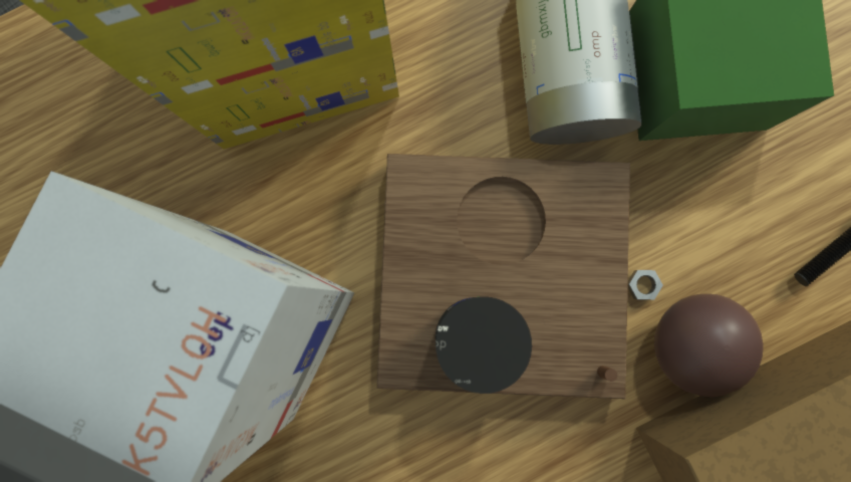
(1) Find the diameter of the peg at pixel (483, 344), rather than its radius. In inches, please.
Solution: 1.3
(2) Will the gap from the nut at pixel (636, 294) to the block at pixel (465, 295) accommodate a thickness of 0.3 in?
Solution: no
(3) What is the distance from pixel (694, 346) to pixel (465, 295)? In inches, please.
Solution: 3.7
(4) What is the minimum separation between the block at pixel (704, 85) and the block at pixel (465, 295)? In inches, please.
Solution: 0.7
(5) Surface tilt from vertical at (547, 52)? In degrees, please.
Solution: 48
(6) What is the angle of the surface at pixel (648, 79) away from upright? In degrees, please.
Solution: 0
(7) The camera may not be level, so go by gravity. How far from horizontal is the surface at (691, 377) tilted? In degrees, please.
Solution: 52
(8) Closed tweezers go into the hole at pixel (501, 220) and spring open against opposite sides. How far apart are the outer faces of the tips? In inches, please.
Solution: 1.5
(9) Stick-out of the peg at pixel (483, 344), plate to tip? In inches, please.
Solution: 2.1
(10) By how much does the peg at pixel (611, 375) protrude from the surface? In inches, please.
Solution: 0.6
